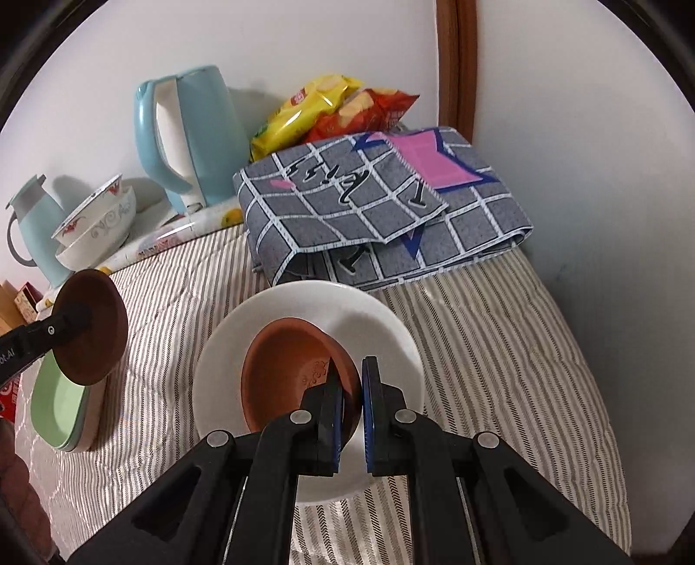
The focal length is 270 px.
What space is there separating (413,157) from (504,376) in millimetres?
219

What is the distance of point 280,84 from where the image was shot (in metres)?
0.33

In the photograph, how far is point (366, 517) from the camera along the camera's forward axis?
0.12 metres

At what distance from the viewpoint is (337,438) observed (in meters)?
0.07

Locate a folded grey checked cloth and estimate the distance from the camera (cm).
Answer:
[378, 204], 23.7 cm

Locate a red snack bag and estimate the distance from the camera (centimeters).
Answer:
(373, 109), 24.5 centimeters

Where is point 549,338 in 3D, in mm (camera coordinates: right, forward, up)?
(165, 179, -36)

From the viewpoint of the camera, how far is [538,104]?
222 mm

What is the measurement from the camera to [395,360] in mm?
137

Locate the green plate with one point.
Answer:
(55, 408)

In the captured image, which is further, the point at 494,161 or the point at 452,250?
the point at 494,161

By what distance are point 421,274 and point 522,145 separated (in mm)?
290

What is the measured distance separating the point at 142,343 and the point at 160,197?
1.135 ft

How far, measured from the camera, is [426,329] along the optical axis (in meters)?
0.20

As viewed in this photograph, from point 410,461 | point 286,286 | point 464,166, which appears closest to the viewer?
point 410,461

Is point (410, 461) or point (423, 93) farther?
point (423, 93)

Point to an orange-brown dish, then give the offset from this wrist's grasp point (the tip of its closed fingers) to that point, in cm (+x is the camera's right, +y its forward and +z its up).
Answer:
[291, 370], offset (-3.1, -0.4, 0.0)

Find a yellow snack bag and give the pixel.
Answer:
[304,109]

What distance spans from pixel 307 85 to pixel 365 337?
1.239 ft

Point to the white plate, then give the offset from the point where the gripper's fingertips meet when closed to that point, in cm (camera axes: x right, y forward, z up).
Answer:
[381, 330], offset (1.5, 1.6, 1.8)

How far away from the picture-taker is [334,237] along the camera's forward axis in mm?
191

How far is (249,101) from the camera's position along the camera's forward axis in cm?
33.5

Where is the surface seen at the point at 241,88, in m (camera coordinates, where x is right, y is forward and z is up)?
(-0.183, 0.313, 0.340)
